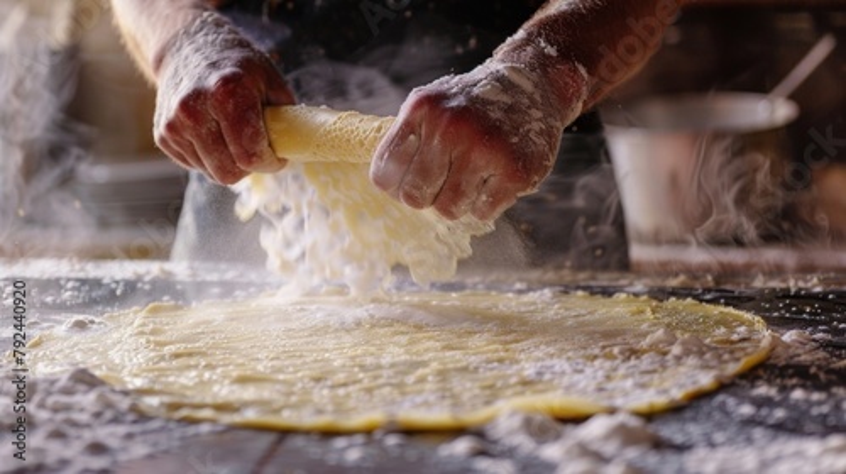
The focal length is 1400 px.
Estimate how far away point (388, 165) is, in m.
0.889
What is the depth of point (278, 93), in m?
1.055
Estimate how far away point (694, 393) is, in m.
0.767
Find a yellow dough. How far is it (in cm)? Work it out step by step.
Location: (412, 358)
Edges: (31, 363), (767, 352)
Size in the image = √((767 - 31)² + (363 - 352)²) = 736 px
Physical size ≈ 45.0 cm
Depth = focal length · physical size / size in the image = 1400 · 45.0 / 736 = 85.6 cm
